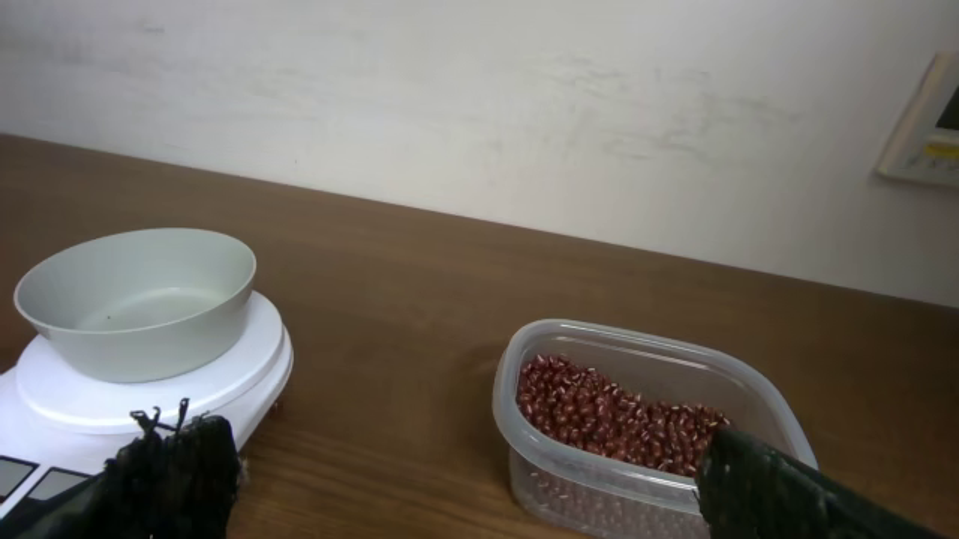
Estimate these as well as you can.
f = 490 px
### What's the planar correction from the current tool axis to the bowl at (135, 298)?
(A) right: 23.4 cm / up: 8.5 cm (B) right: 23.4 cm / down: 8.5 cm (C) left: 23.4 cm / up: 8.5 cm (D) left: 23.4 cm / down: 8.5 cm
(D) left: 23.4 cm / down: 8.5 cm

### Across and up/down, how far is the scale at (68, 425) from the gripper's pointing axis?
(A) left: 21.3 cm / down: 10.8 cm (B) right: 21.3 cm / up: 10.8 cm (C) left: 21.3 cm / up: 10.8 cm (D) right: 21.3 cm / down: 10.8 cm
(A) left: 21.3 cm / down: 10.8 cm

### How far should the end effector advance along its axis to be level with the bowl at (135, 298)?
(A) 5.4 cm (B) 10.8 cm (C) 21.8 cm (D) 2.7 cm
(C) 21.8 cm

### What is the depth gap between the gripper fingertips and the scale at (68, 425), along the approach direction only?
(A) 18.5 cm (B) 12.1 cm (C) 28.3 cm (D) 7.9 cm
(B) 12.1 cm

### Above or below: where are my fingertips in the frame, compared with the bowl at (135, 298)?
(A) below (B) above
(A) below

